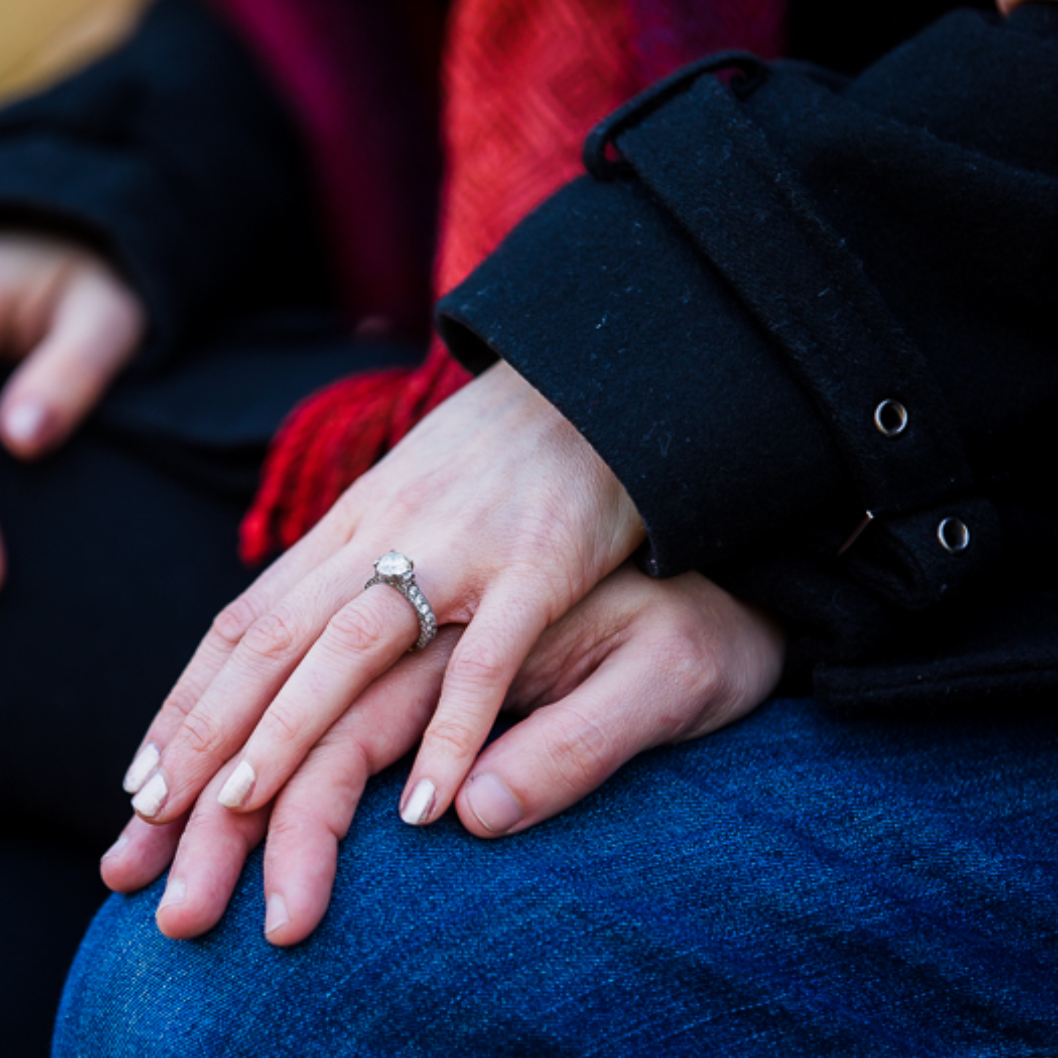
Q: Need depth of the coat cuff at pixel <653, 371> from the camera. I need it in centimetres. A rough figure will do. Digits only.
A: 53
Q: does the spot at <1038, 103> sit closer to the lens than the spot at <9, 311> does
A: Yes
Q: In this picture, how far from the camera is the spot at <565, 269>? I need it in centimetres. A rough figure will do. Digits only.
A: 54
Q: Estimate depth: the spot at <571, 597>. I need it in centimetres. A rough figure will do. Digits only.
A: 54
